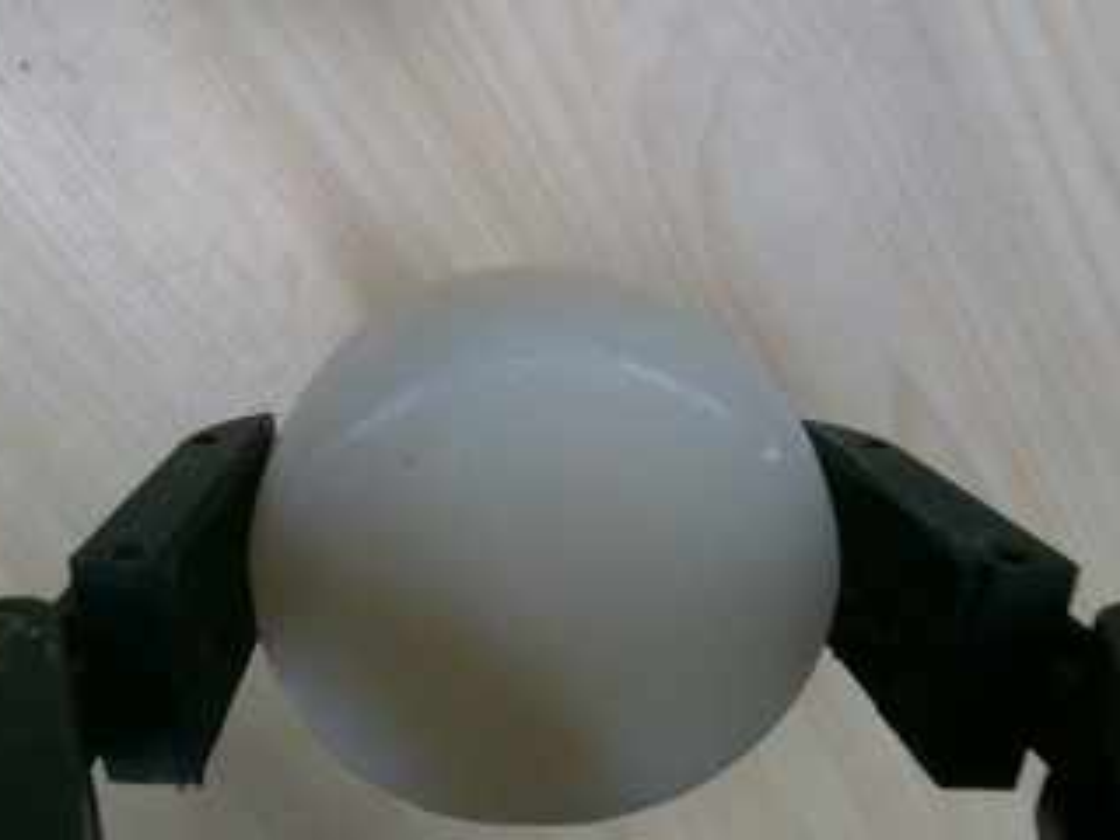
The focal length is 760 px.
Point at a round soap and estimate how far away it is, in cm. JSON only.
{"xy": [544, 544], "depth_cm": 7.5}
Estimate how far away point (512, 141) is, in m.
0.142
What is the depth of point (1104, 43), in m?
0.139
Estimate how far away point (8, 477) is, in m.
0.161
